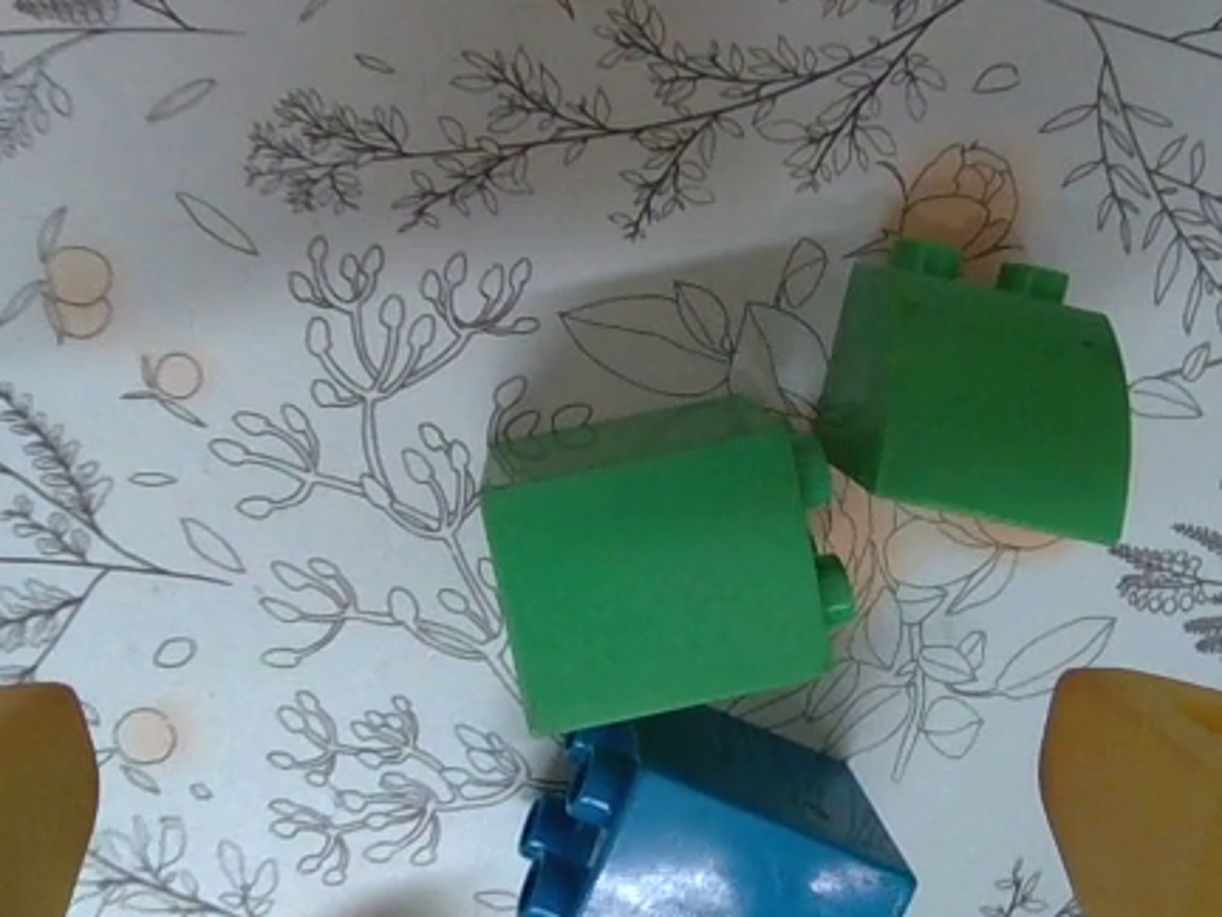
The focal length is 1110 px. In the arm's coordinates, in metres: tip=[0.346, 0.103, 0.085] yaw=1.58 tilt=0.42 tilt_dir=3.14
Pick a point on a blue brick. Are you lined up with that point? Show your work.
Blue brick: at (719, 881)
Going straight down, the gripper lands at: (565, 604)
Gap right in the image ≈ 0.019 m
Gap up in the image ≈ -0.035 m
Image right, in the arm's axes = (cos(yaw), sin(yaw)) = (cos(1.58), sin(1.58)) = (-0.009, 1.000)
Image up, in the arm's axes = (-sin(yaw), cos(yaw)) = (-1.000, -0.009)
Move = gap right × image right + gap up × image up = 0.019 × (-0.009, 1.000) + (-0.035) × (-1.000, -0.009) = (0.035, 0.019) m
Target = tip + move = (0.346, 0.103) + (0.035, 0.019) = (0.381, 0.122) m
Distance to move = √(0.035² + 0.019²) = 0.040 m
Lined up (within 0.02 m)? 0.040 ≥ 0.02, so no
